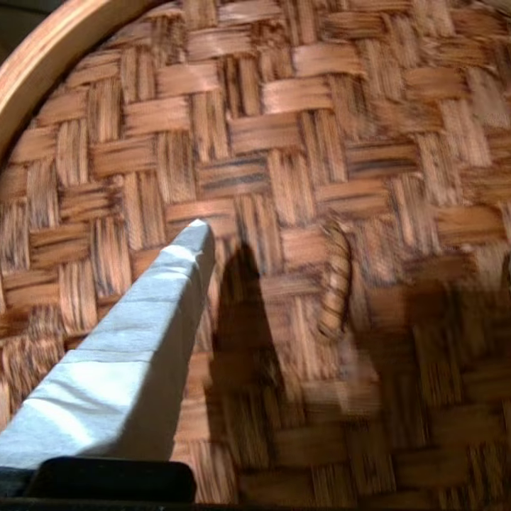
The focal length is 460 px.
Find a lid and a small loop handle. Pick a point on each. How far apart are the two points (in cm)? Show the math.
Lid: pixel (325, 106), depth: about 16.3 cm
Small loop handle: pixel (336, 284), depth: about 15.2 cm
Gap in the image plane: about 6.2 cm
Depth gap = 16.3 - 15.2 = 1.1 cm
Total distance = sqrt(gap in the image plane^2 + depth gap^2) = sqrt(6.2^2 + 1.1^2) = 6.3 cm
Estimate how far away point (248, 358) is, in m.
0.151
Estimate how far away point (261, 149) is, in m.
0.160
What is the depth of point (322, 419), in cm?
15.0
